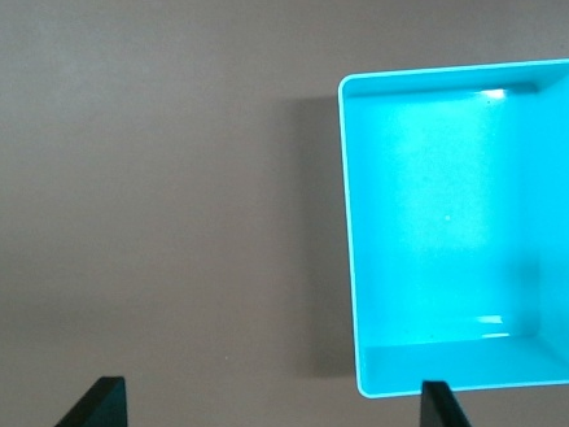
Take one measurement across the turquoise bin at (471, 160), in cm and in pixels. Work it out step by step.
Physical size ≈ 31.9 cm
Edges: (466, 66), (486, 387)
Size in pixels = √((486 - 466)² + (387 - 66)²) = 322 px
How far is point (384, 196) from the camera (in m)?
0.581
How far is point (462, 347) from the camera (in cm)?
58.6
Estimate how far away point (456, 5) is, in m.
0.555
